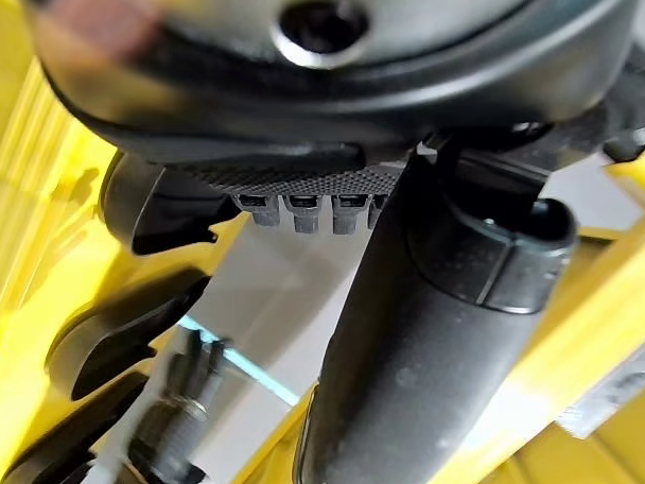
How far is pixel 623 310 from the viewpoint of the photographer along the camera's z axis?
217 mm

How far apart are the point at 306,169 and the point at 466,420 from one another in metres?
0.065

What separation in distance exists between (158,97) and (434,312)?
58 millimetres

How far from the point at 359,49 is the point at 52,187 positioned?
292 millimetres

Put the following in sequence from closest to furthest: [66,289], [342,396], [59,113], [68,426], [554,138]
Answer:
[554,138] → [342,396] → [59,113] → [66,289] → [68,426]

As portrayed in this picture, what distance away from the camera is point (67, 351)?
0.380 meters

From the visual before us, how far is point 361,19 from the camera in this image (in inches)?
1.63

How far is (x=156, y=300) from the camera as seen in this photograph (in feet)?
1.491

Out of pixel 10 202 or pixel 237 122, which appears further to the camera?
pixel 10 202

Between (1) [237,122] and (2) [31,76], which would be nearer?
(1) [237,122]

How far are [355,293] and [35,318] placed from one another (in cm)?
40.0

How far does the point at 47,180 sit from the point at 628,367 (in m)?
0.463

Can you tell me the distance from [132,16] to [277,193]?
2.48 inches

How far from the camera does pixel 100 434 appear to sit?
1.917ft

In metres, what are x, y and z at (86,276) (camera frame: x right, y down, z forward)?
(-0.255, 0.038, 0.357)

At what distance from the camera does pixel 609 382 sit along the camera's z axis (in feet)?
0.794

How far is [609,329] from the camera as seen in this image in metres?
0.221

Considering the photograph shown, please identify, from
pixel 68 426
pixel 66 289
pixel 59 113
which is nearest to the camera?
pixel 59 113

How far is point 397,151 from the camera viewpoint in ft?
0.196

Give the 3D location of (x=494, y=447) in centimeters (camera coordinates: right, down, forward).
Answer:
(13.9, 16.6, 24.8)

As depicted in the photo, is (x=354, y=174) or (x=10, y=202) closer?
(x=354, y=174)

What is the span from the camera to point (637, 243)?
210mm

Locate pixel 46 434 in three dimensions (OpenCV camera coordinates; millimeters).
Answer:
(-442, 308, 513)
